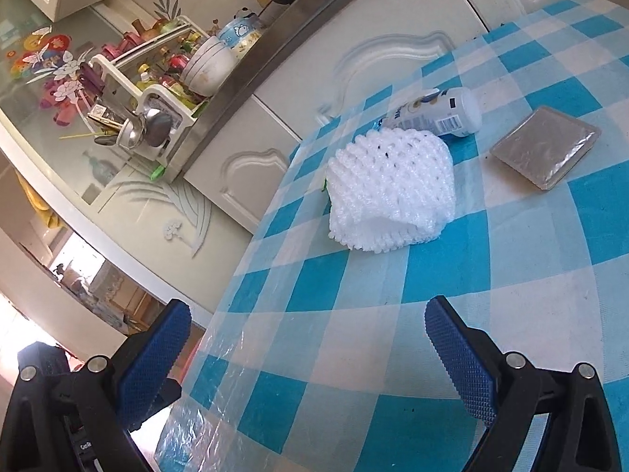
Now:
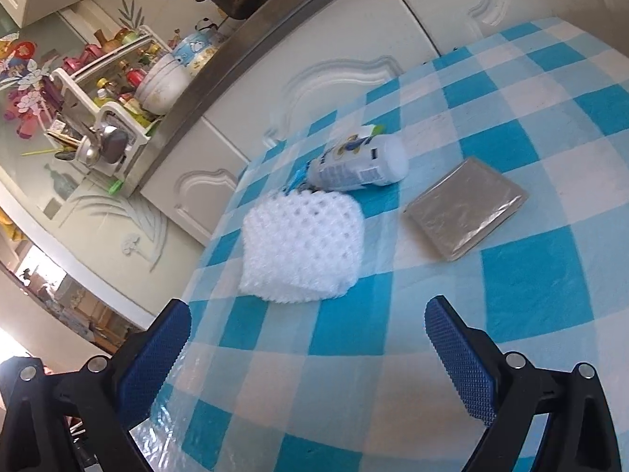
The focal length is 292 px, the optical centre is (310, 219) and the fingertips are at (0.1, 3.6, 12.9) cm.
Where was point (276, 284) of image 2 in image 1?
[374, 219]
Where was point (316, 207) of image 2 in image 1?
[411, 142]
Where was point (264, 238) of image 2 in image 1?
[359, 171]
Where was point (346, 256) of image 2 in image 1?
[443, 189]
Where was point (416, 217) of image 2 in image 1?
[501, 157]
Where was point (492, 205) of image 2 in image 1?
[572, 141]
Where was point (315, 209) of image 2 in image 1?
[410, 144]
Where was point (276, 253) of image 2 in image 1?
[374, 184]
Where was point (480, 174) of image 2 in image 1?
[553, 119]
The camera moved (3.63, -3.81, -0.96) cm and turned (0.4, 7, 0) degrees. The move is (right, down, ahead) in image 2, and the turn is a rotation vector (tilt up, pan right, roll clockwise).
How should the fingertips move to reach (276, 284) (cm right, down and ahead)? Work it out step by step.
Match in image 1: (374, 219)
Lens distortion: small
With the camera's turn undone = (374, 219) rotated by (-0.4, -7, 0) degrees = (337, 221)
Disparity in y = 221 - 284 = -63 px
Pixels from centre = 221 - 219 = 2 px
Depth = (focal length * move down - pixels from centre * move ahead) / disparity = (292 * (-3.81) - 2 * (-0.96)) / (-63) = (-1112.52 - (-1.92)) / (-63) = -1110.6 / (-63) = 17.6 cm
Right of the camera = (x - centre x) * depth / focal length = (276 - 310) * 17.6 / 292 = -2.0 cm
Down from the camera = (y - centre y) * depth / focal length = (284 - 219) * 17.6 / 292 = 3.9 cm
From the fingertips = (right, down, depth) - fingertips = (-2.0, 3.9, 17.6) - (0.1, 3.6, 12.9) = (-2.1, 0.3, 4.7) cm
Would closing now pinch that exact spot? no
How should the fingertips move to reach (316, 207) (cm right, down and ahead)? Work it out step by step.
Match in image 1: (411, 142)
Lens distortion: too large to triangulate
Depth: about 18.1 cm
Right of the camera = (x - centre x) * depth / focal length = (316 - 310) * 18.1 / 292 = 0.4 cm
Down from the camera = (y - centre y) * depth / focal length = (207 - 219) * 18.1 / 292 = -0.7 cm
From the fingertips = (right, down, depth) - fingertips = (0.4, -0.7, 18.1) - (0.1, 3.6, 12.9) = (0.3, -4.3, 5.2) cm
Would closing now pinch that exact spot? no
